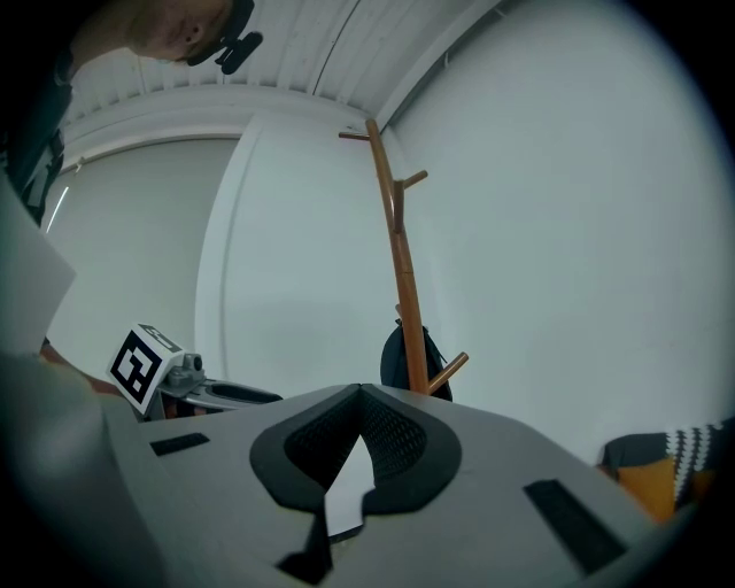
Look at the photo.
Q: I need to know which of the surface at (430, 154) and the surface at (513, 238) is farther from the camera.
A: the surface at (430, 154)
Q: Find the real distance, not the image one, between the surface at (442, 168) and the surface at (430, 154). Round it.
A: 15 cm
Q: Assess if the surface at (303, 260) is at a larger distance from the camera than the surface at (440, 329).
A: no
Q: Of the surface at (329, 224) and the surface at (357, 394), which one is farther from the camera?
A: the surface at (329, 224)
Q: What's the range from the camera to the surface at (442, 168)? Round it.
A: 72 cm
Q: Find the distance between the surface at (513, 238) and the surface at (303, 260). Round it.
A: 80 cm
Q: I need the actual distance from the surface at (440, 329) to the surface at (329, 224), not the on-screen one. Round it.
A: 71 cm
